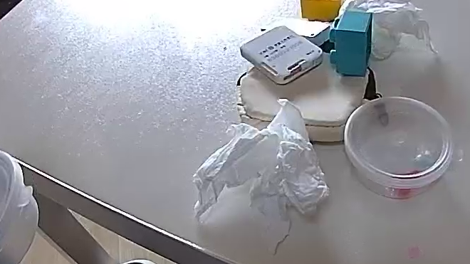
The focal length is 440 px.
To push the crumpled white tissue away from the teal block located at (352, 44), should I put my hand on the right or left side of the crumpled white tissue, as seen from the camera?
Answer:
right
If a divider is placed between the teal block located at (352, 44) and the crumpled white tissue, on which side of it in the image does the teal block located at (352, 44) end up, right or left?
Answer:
right
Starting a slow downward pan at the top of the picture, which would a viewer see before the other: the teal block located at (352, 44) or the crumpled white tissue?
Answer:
the teal block
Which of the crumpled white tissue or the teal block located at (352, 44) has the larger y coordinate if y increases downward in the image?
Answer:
the crumpled white tissue
